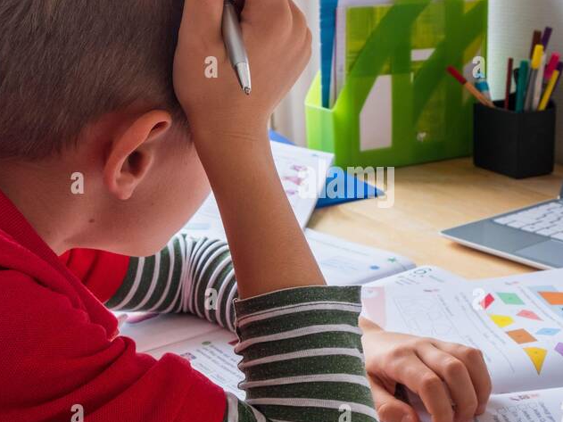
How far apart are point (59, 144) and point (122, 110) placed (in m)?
0.05

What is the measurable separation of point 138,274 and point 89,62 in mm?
362

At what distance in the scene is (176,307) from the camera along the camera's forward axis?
94cm

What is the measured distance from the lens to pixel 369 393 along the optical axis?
2.05ft

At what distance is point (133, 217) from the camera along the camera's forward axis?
67 centimetres

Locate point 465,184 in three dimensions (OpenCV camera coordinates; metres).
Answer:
(0.26, -0.04, 1.32)

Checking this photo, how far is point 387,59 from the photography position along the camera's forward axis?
55.1 inches

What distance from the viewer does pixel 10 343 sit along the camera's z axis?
0.50m

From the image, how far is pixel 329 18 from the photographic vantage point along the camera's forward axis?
136 cm

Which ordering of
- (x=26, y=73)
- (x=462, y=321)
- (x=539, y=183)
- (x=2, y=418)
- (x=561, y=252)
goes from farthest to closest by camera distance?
1. (x=539, y=183)
2. (x=561, y=252)
3. (x=462, y=321)
4. (x=26, y=73)
5. (x=2, y=418)

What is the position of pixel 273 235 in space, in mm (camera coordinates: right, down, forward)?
(-5, 17, 656)

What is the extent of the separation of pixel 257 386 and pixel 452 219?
0.59m

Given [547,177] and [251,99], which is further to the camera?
[547,177]

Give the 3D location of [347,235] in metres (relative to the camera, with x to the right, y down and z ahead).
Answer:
(0.08, 0.03, 1.12)

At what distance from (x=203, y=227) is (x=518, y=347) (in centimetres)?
50

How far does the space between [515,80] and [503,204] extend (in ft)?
0.83

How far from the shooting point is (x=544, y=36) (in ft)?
4.37

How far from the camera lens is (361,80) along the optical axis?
1.39m

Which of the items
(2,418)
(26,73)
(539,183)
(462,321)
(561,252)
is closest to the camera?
(2,418)

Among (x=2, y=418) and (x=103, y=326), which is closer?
(x=2, y=418)

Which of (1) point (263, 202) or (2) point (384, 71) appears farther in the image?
(2) point (384, 71)

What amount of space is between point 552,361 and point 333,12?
76 centimetres

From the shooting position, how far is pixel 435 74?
4.74ft
